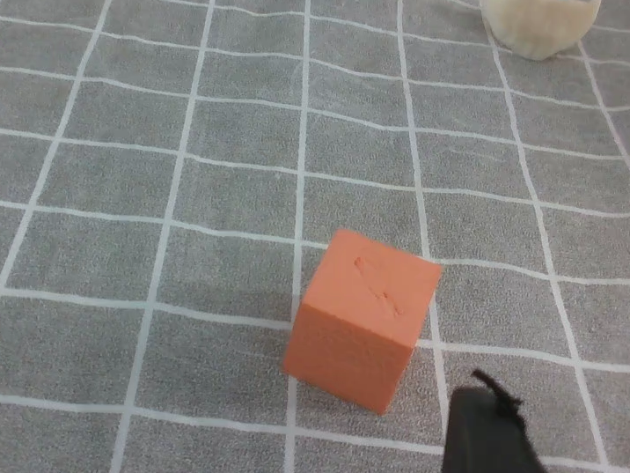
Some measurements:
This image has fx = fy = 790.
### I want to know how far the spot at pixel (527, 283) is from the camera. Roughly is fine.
12 in

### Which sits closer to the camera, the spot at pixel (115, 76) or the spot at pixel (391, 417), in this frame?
the spot at pixel (391, 417)

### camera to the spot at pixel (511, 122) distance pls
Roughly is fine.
16 in

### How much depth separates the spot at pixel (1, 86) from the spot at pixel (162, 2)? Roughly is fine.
3 in

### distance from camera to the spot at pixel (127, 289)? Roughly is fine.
11 in

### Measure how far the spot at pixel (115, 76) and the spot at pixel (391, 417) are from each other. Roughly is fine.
8 in

